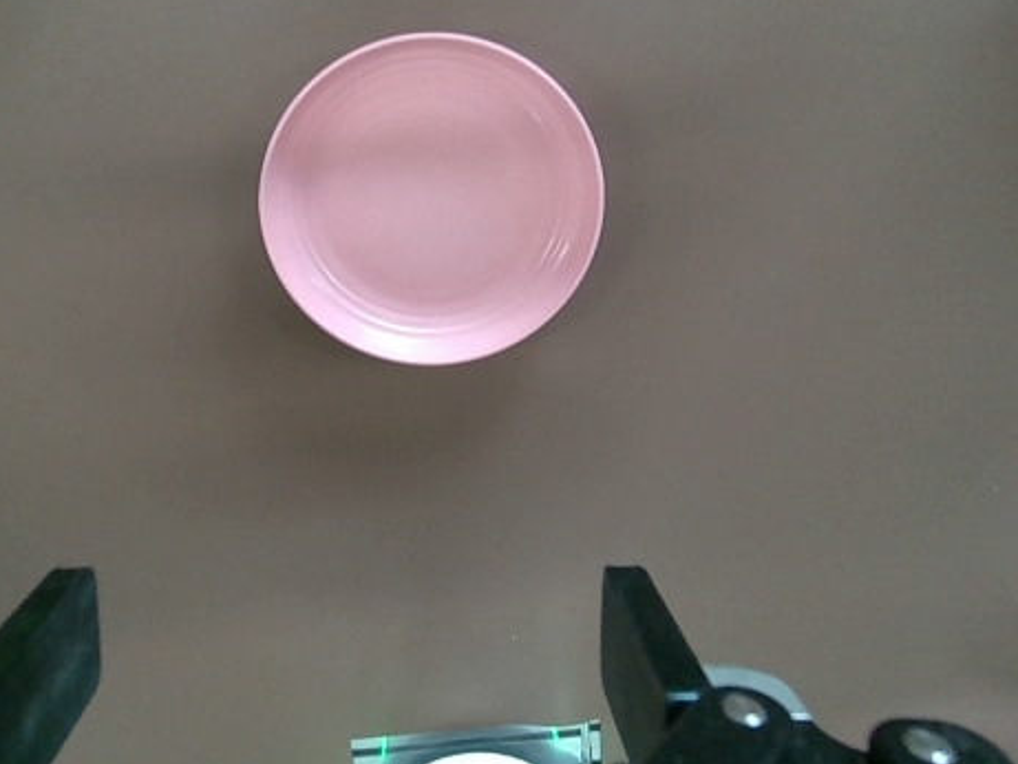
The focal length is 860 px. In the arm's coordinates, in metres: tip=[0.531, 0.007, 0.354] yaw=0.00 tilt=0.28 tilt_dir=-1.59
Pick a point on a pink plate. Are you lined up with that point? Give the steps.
Pink plate: at (431, 197)
Where the gripper would land: (390, 145)
Gap right in the picture ~ 0.024 m
Gap up in the picture ~ -0.032 m
Picture right, in the arm's axes = (cos(yaw), sin(yaw)) = (cos(0.00), sin(0.00)) = (1.000, 0.000)
Picture up, in the arm's axes = (-sin(yaw), cos(yaw)) = (0.000, 1.000)
Move = gap right * picture right + gap up * picture up = 0.024 * (1.000, 0.000) + (-0.032) * (0.000, 1.000) = (0.024, -0.032) m
Goal = tip + move = (0.531, 0.007) + (0.024, -0.032) = (0.555, -0.025) m
Length of the move = sqrt(0.024**2 + (-0.032)**2) = 0.040 m
Lined up (within 0.02 m)? 0.040 >= 0.02, so no
